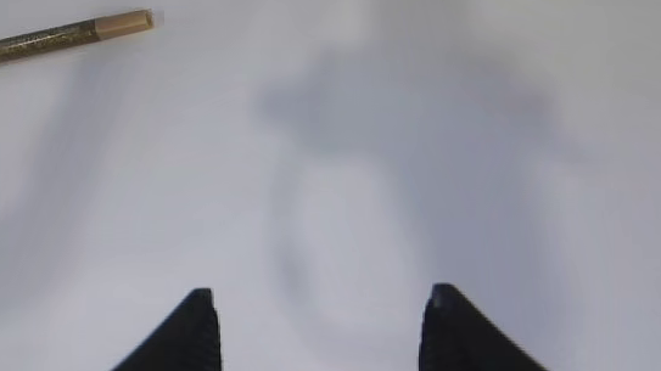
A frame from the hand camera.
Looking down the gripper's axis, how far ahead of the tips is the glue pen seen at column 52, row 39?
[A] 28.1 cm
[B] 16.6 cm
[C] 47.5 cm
[A] 28.1 cm
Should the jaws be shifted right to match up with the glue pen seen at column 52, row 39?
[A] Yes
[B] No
[B] No
